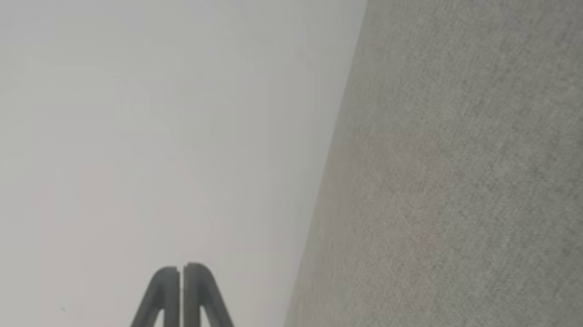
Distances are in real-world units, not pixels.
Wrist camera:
The point at (x=508, y=303) and the point at (x=433, y=192) sit about 2.7 inches from each other.
Straight-line distance, the point at (x=356, y=195) to the point at (x=523, y=320): 6.4 inches.
Looking through the camera, the point at (x=560, y=242) is about 7.1 inches away.
Out of the point at (x=356, y=195) and the point at (x=523, y=320), the one further from the camera is the point at (x=356, y=195).
Looking through the camera, the point at (x=568, y=121) is about 7.2 inches away.
Looking through the camera, the point at (x=504, y=204) is about 8.1 inches away.
The point at (x=433, y=192) is at a depth of 9.9 inches.
The distance from the point at (x=568, y=121) to the point at (x=504, y=204) is 1.6 inches.
